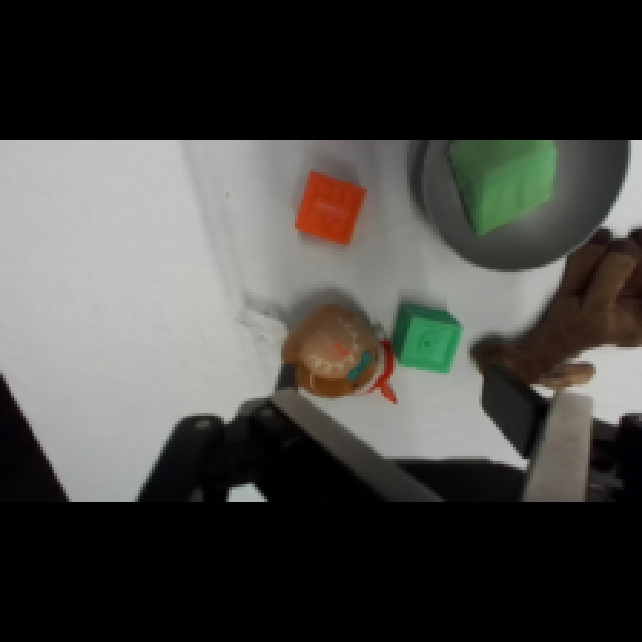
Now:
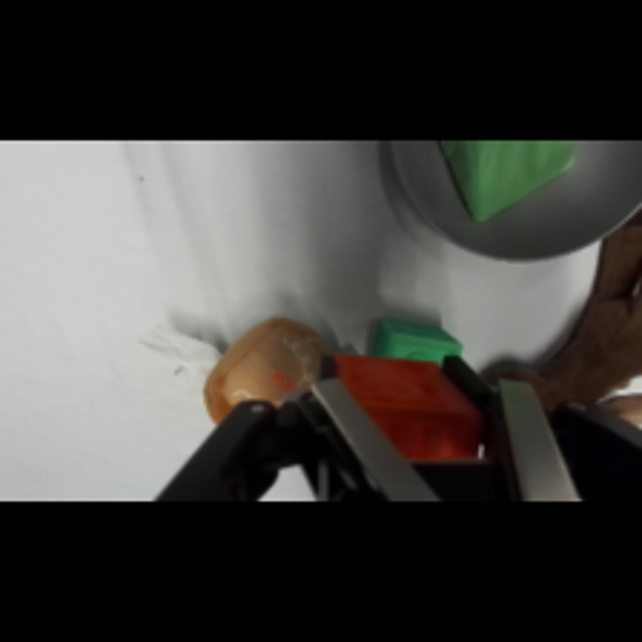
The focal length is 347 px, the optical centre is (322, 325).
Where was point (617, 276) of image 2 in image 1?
[576, 279]
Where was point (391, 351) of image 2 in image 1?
[411, 329]
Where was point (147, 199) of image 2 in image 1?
[232, 211]
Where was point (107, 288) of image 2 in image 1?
[199, 277]
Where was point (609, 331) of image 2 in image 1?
[565, 318]
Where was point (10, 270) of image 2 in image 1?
[125, 262]
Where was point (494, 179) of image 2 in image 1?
[492, 209]
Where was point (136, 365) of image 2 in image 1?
[218, 334]
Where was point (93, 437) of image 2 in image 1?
[183, 387]
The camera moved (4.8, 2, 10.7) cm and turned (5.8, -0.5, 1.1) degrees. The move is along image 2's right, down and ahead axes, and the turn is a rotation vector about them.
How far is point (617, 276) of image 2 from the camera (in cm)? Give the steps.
Same point in image 1: (576, 279)
Lens distortion: small
Corrected for the turn = (576, 279) rotated by (-5.8, 0.5, -1.1) degrees = (578, 309)
Shift in x = 578 - 617 = -39 px
Pixels from centre = 578 - 322 = 256 px
Depth = (focal length * move right - pixels from centre * move ahead) / shift = (347 * 4.8 - 256 * 10.7) / (-39) = (1665.6 - 2739.2) / (-39) = -1073.6 / (-39) = 27.5 cm
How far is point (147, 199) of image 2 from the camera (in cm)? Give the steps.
Same point in image 1: (232, 211)
Lens distortion: small
Corrected for the turn = (232, 211) rotated by (-5.8, 0.5, -1.1) degrees = (236, 251)
Shift in x = 236 - 147 = 89 px
Pixels from centre = 236 - 322 = -86 px
Depth = (focal length * move right - pixels from centre * move ahead) / shift = (347 * 4.8 - (-86) * 10.7) / 89 = (1665.6 - (-920.2)) / 89 = 2585.8 / 89 = 29.1 cm
